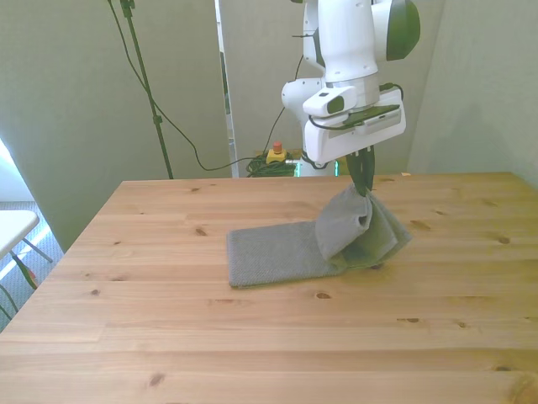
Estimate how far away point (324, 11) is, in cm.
49.6
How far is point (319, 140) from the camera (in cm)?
54.7
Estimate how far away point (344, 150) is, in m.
0.578
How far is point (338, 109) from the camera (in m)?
0.531
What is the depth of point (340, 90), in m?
0.533
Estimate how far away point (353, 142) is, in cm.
58.1
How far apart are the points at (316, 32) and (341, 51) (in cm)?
9.5
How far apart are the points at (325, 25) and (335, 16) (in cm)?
2.0
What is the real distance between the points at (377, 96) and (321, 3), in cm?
16.7
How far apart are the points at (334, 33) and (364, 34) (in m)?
0.044
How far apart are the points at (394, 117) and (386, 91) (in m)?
0.049
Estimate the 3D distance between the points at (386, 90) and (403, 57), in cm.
6.2
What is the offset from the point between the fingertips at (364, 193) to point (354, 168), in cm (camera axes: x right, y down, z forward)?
-2.9, -4.4, -3.6
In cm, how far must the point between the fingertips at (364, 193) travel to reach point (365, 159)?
7.3
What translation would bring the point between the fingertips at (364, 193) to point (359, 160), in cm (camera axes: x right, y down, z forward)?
-2.2, -5.9, -4.4
